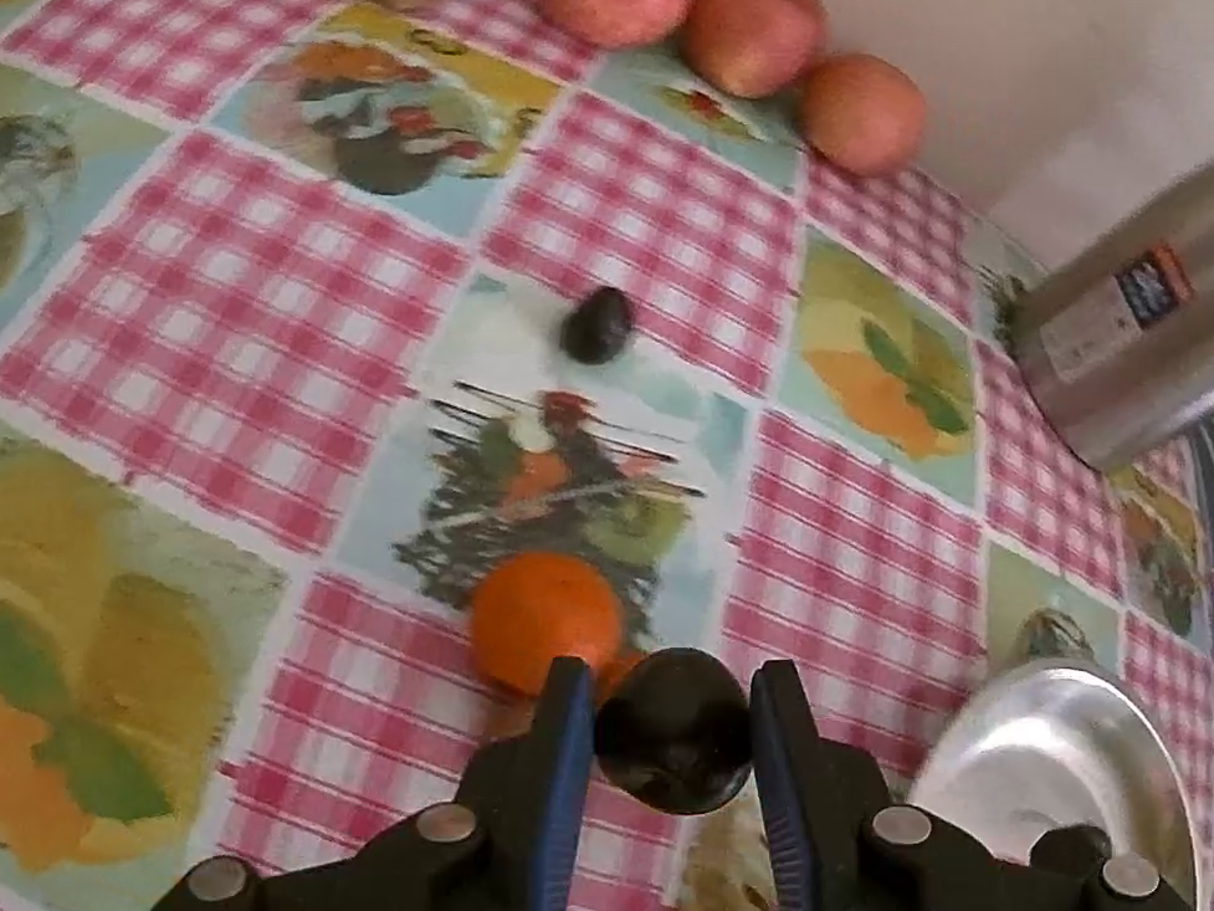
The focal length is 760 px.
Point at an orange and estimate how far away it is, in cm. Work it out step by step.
Location: (542, 604)
Edge pixels: (471, 623), (623, 623)
Apparent span = 623 - 471 = 152 px
Real span ~ 3.9 cm
Distance from the camera = focal length * real span / apparent span = 760 * 3.9 / 152 = 19.5 cm
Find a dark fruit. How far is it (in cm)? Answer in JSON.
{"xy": [674, 733], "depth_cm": 11.8}
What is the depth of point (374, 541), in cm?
20.5
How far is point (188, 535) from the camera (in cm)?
17.8
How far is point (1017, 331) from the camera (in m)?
0.41
